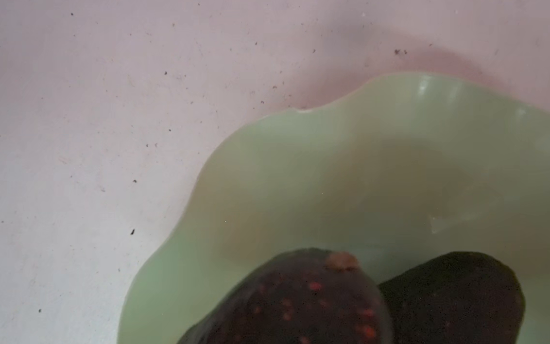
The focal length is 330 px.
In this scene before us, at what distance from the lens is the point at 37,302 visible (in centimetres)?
17.8

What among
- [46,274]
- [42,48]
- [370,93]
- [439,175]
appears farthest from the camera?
[42,48]

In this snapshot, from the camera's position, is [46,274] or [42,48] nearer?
[46,274]

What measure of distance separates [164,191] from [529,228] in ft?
0.60

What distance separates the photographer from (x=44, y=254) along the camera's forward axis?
0.18 metres

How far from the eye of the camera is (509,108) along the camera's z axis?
0.442 ft

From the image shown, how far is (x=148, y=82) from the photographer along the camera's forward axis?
0.655ft

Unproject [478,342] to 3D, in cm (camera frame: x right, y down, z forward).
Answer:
(7.8, 6.2, 12.8)

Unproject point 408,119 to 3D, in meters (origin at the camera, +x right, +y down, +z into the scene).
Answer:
(0.055, -0.020, 0.140)

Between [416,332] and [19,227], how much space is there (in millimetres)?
218

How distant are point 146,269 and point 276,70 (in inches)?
5.22

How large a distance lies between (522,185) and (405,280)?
63 millimetres

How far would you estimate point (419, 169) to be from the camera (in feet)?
0.51

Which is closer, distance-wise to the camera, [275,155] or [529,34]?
[275,155]

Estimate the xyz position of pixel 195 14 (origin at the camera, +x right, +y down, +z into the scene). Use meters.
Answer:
(-0.051, -0.092, 0.207)

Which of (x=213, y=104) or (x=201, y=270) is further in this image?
(x=213, y=104)

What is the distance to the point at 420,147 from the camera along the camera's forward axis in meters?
0.15

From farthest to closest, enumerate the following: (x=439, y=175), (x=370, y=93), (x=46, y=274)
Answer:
(x=46, y=274), (x=439, y=175), (x=370, y=93)

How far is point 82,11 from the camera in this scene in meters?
0.21

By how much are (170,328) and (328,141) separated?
0.10 m

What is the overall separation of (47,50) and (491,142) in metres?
0.25

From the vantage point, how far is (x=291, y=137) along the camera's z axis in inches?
5.39

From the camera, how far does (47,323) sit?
0.577ft
